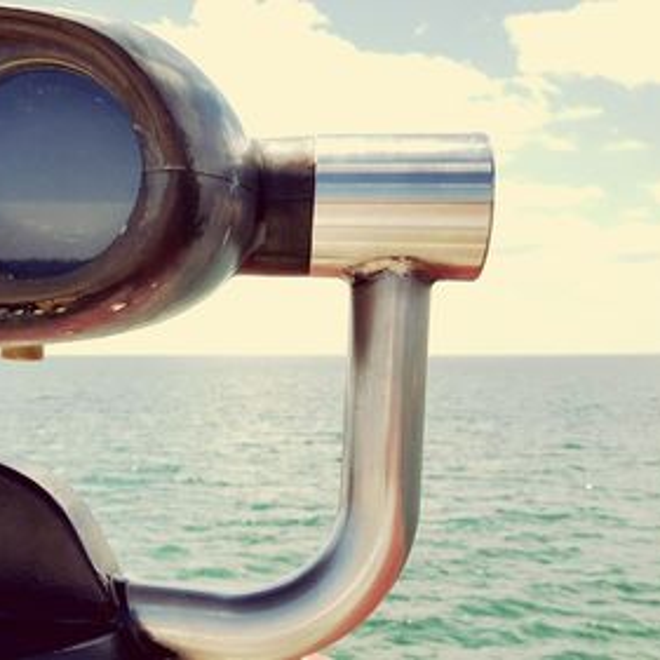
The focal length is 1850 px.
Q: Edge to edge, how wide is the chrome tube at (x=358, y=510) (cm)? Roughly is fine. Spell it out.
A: four centimetres
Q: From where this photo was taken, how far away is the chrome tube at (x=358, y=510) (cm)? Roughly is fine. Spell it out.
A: ninety-five centimetres
